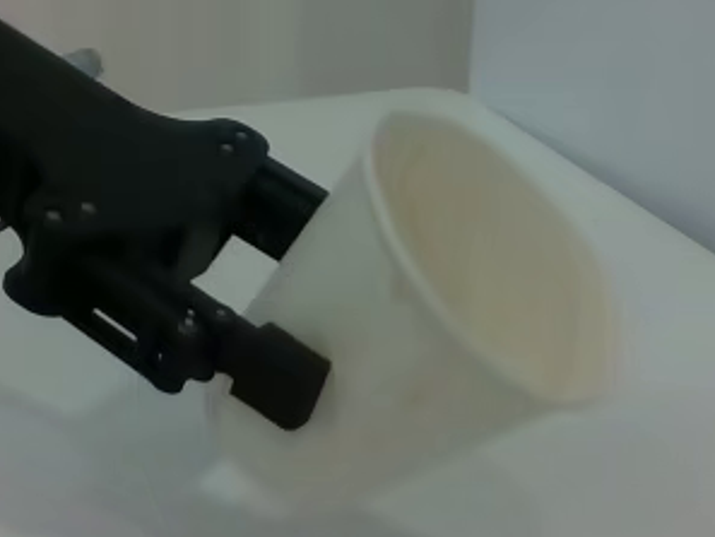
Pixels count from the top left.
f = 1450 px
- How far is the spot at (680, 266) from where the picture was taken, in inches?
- About 26.1 inches.
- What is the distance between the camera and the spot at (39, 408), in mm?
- About 526 millimeters.
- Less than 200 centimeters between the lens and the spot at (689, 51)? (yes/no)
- Yes.
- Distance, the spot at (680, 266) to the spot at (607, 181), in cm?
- About 10.8 centimeters.
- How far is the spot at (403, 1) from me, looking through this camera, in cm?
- About 102.8 centimeters.
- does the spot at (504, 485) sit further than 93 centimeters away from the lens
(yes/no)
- No.
